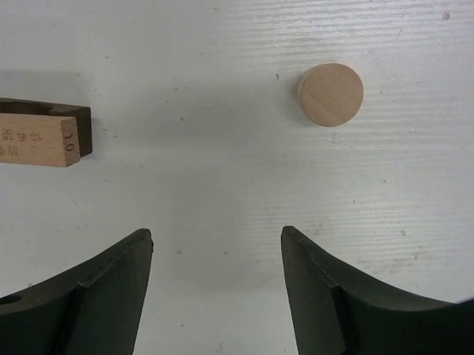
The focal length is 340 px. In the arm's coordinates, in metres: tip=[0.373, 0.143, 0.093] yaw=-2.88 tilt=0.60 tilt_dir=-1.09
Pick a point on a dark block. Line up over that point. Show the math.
Dark block: at (31, 107)
Where the gripper would land: (235, 191)
Error right in the image ≈ -0.121 m
Error up in the image ≈ 0.053 m
Image right, in the arm's axes = (cos(yaw), sin(yaw)) = (cos(-2.88), sin(-2.88)) = (-0.966, -0.259)
Image up, in the arm's axes = (-sin(yaw), cos(yaw)) = (0.259, -0.966)
Move = error right × image right + error up × image up = -0.121 × (-0.966, -0.259) + 0.053 × (0.259, -0.966) = (0.131, -0.020) m
New position = tip + move = (0.373, 0.143) + (0.131, -0.020) = (0.504, 0.123) m
Length of the move = √(0.131² + (-0.020)²) = 0.133 m
Lined up already (within 0.02 m)? 0.133 ≥ 0.02, so no
